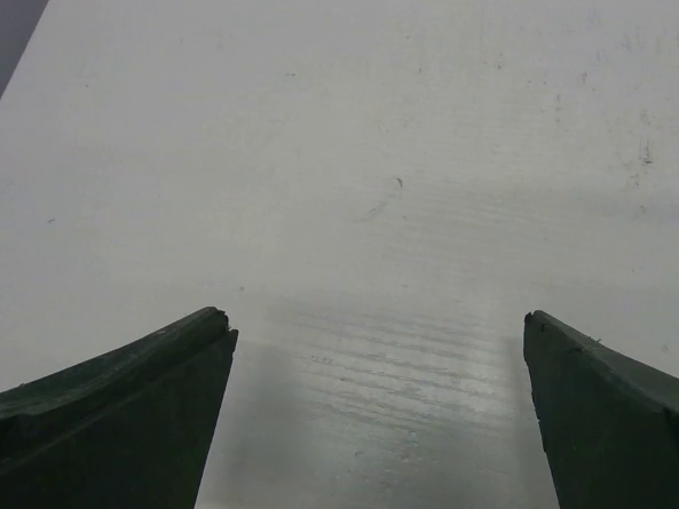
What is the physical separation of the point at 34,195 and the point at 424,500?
0.682 ft

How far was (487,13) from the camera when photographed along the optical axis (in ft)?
0.731

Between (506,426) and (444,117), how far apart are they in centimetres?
12.6

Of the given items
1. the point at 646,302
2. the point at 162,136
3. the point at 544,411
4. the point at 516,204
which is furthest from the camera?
the point at 162,136

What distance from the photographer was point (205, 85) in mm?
238

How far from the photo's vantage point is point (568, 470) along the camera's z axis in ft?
0.341

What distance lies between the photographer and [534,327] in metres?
0.132

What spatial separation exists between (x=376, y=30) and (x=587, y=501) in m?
0.209

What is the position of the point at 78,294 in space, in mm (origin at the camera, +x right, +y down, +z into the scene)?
(-105, 16, 211)

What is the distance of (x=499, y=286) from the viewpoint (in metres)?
0.178

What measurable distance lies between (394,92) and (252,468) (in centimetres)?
16.1

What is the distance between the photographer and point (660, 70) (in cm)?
19.6

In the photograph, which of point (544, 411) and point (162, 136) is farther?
point (162, 136)

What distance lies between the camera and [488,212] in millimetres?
189

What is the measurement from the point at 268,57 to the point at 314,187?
7.4 centimetres

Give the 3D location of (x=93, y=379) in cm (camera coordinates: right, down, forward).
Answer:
(-4.5, 2.3, 9.4)

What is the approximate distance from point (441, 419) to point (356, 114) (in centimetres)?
13.0

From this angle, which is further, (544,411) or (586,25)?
(586,25)

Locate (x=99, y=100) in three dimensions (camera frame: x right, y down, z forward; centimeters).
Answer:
(-11.3, -7.3, 24.7)

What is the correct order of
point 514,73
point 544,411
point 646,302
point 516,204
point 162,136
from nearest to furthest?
point 544,411 < point 646,302 < point 516,204 < point 514,73 < point 162,136

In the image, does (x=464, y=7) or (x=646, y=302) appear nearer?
(x=646, y=302)

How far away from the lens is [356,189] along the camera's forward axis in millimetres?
203

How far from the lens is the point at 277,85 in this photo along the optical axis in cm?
23.0
